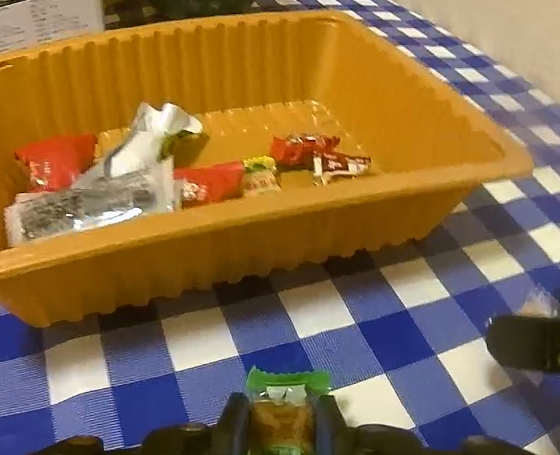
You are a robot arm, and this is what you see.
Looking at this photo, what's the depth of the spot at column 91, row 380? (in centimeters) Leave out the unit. 18.7
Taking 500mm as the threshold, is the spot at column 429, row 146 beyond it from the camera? No
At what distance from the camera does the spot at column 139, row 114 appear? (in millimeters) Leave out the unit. 289
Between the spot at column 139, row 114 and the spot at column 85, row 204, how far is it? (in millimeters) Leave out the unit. 103
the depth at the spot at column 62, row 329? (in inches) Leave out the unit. 8.0
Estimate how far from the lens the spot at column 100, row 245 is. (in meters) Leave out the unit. 0.155
